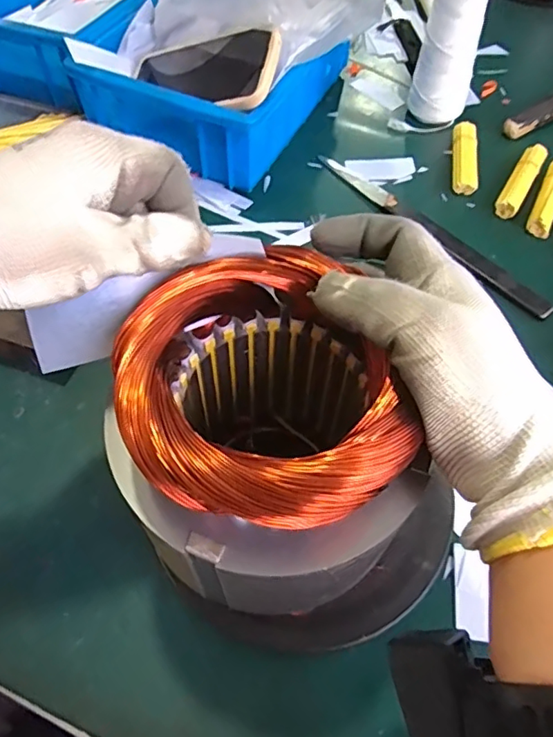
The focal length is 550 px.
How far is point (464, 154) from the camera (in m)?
0.541
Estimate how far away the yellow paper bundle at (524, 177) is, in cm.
53.3
